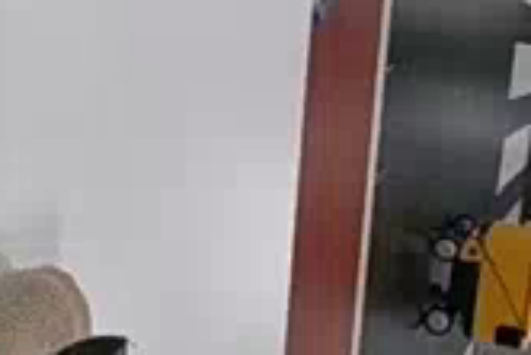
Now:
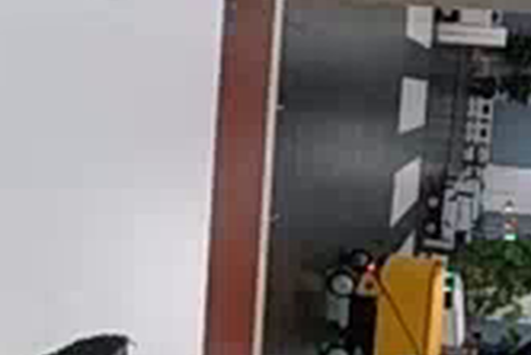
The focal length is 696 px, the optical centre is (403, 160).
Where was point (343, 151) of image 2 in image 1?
[452, 116]
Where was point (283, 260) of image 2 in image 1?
[387, 221]
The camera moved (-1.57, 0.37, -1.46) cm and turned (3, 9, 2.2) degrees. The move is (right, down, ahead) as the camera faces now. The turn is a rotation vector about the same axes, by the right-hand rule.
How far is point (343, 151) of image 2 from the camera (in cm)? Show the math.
Match in image 1: (452, 116)
Lens distortion: small
With the camera's turn undone = (452, 116) rotated by (-3, -9, -2.2) degrees = (341, 153)
Shift in x = 341 - 343 = -2 px, too small to triangulate
Estimated depth ≈ 470.0 cm
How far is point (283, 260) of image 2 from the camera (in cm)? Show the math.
Match in image 1: (387, 221)
Lens distortion: small
With the camera's turn undone = (387, 221) rotated by (-3, -9, -2.2) degrees = (279, 262)
Shift in x = 279 - 283 = -4 px, too small to triangulate
Estimated depth ≈ 366.4 cm
